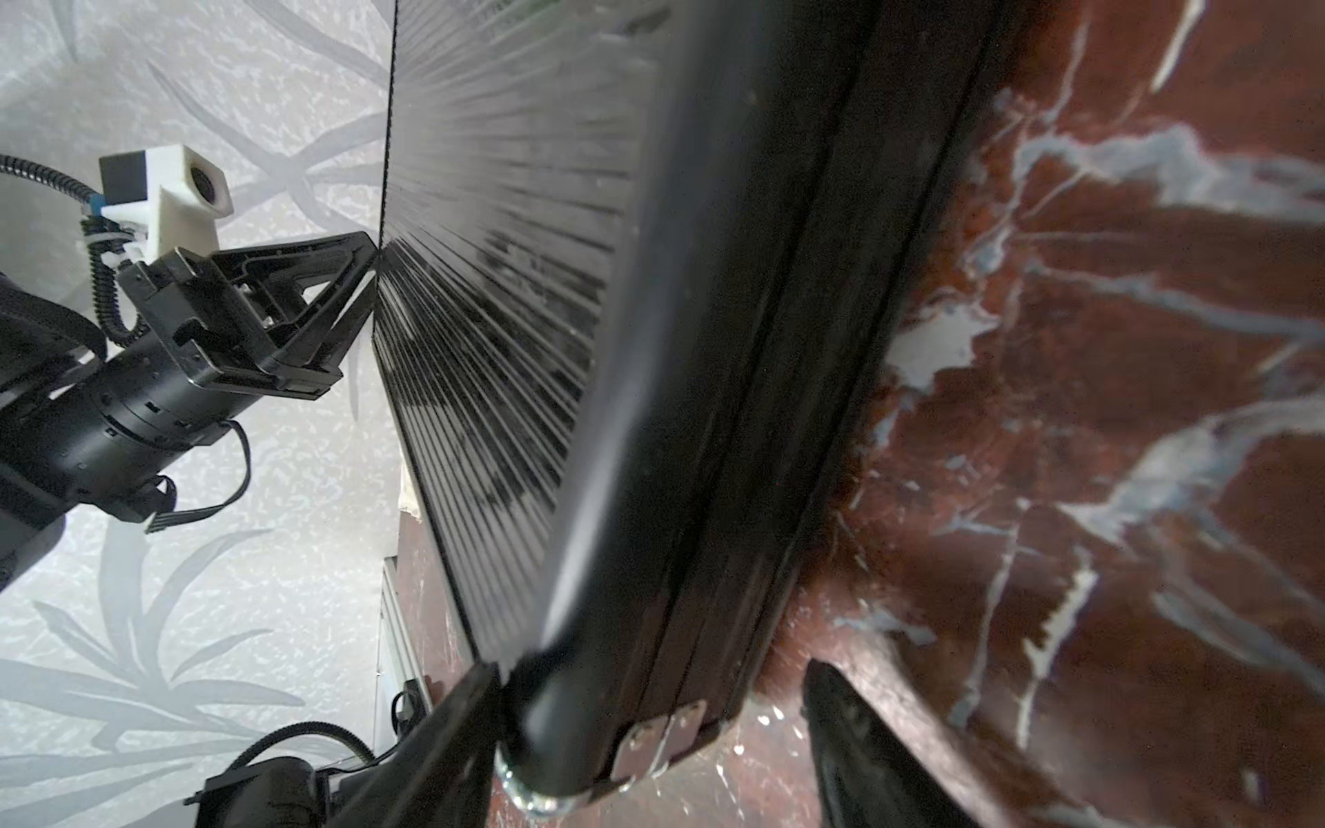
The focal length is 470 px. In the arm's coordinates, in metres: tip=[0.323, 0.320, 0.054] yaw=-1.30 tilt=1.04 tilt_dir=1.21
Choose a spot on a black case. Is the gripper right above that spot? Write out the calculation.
Black case: pixel (669, 179)
Spot straight below the gripper: (650, 682)
Gap right in the image ≈ 0.033 m
Gap up in the image ≈ 0.077 m
Image right, in the arm's axes = (cos(yaw), sin(yaw)) = (cos(-1.30), sin(-1.30)) = (0.267, -0.964)
Image up, in the arm's axes = (-sin(yaw), cos(yaw)) = (0.964, 0.267)
Move = gap right × image right + gap up × image up = 0.033 × (0.267, -0.964) + 0.077 × (0.964, 0.267) = (0.083, -0.011) m
Target = tip + move = (0.323, 0.320) + (0.083, -0.011) = (0.406, 0.309) m
Length of the move = √(0.083² + (-0.011)²) = 0.084 m
Lined up (within 0.02 m)? 0.084 ≥ 0.02, so no
